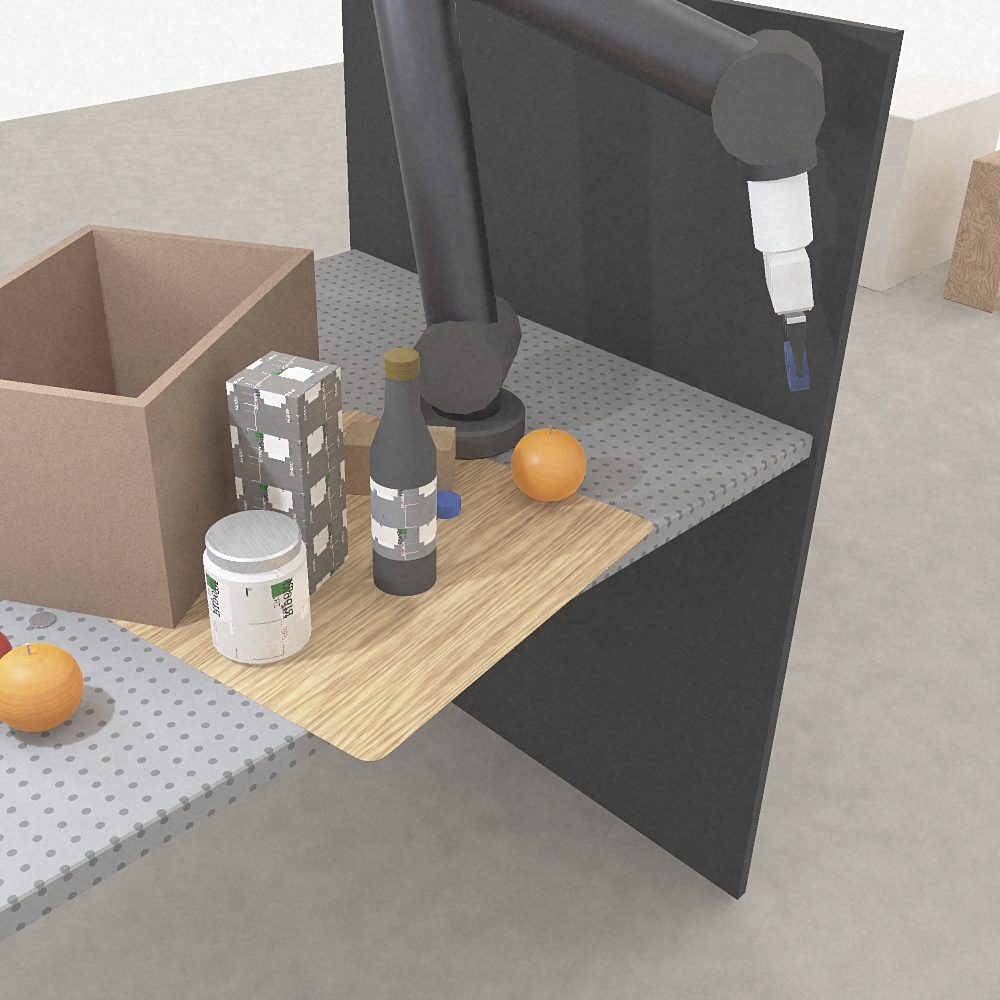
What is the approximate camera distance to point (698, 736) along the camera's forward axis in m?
1.787

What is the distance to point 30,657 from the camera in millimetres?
970

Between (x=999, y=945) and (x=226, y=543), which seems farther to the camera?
(x=999, y=945)

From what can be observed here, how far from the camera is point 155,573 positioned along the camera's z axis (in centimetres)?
108.4

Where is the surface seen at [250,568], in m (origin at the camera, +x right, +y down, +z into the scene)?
(-0.203, 0.056, 1.018)

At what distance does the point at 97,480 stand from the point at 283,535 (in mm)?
162

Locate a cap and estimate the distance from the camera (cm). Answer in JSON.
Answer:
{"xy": [448, 504], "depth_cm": 127.8}

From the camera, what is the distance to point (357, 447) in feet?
4.222

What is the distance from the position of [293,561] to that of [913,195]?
3.314 metres

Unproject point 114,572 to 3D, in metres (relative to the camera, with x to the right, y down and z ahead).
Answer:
(-0.336, 0.063, 1.094)

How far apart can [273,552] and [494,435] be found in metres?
0.412

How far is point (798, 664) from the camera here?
2337 millimetres

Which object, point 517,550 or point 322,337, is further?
point 322,337

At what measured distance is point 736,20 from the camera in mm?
1339

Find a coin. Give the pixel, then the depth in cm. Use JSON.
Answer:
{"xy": [42, 620], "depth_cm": 111.5}

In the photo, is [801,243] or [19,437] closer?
[19,437]

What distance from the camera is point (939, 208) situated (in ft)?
13.203

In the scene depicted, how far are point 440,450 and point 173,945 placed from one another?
916 mm

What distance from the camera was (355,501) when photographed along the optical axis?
51.42 inches
